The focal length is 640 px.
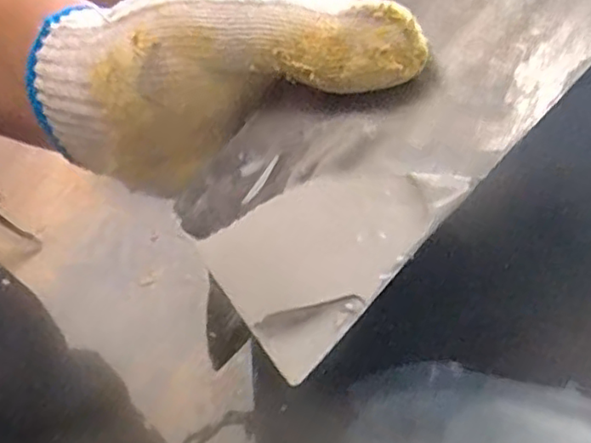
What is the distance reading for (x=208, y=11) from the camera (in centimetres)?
18.0

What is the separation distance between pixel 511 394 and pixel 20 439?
0.320 meters

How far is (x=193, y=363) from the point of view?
1474mm

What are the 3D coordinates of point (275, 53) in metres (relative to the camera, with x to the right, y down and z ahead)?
(-0.005, -0.046, 0.175)

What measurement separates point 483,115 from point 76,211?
1600 mm

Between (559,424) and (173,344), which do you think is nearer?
(559,424)

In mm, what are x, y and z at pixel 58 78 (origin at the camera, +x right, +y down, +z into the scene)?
(-81, -50, 232)

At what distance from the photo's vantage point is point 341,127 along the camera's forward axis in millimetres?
177

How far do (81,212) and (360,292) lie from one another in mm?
1582

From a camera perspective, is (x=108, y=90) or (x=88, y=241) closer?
(x=108, y=90)

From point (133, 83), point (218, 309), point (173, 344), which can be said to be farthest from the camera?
point (173, 344)

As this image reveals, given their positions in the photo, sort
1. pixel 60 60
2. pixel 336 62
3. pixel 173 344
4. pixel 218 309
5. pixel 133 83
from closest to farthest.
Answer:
pixel 336 62
pixel 133 83
pixel 60 60
pixel 218 309
pixel 173 344

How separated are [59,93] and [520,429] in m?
0.195

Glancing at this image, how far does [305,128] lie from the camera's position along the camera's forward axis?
0.610 feet

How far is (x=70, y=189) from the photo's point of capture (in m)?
1.671

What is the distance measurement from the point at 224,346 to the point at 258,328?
374 millimetres

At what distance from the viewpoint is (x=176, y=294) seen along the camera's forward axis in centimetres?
154.8

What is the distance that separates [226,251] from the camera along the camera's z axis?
0.185 m

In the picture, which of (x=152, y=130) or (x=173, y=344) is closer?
(x=152, y=130)

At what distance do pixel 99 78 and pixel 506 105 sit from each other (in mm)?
128

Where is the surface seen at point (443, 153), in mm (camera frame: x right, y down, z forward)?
(37, -17, 155)

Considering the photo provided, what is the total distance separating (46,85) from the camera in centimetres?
24.0

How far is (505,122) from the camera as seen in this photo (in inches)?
5.87
